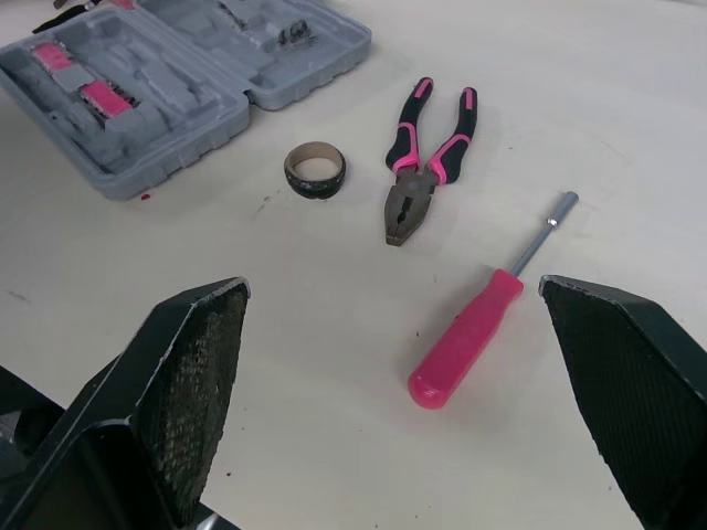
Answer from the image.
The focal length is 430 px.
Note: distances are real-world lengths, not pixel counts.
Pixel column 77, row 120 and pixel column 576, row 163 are 35.1 centimeters apart.
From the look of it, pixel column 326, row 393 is 21.1 centimeters from the camera.
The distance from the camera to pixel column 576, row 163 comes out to 29.8 centimeters.
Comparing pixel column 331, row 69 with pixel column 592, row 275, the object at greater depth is pixel column 331, row 69.
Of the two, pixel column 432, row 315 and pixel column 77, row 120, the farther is pixel column 77, row 120.
